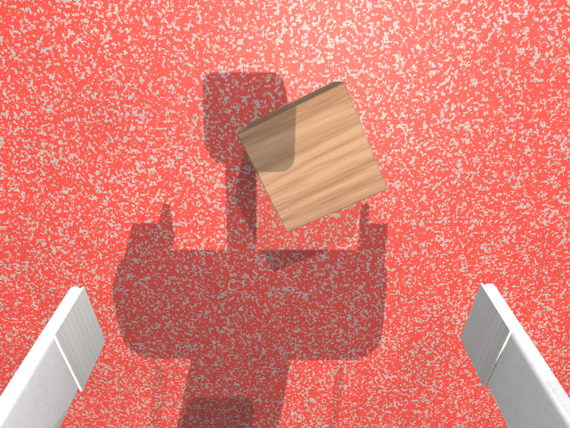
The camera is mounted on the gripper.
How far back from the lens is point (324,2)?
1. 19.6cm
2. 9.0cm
1
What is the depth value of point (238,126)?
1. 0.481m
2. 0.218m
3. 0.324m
2
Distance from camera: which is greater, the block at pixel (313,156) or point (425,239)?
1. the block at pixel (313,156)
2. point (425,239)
2
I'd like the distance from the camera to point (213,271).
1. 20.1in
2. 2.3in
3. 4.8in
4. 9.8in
4
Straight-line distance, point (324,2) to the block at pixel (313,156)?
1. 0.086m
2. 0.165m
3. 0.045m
1
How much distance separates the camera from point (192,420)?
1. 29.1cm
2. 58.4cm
1
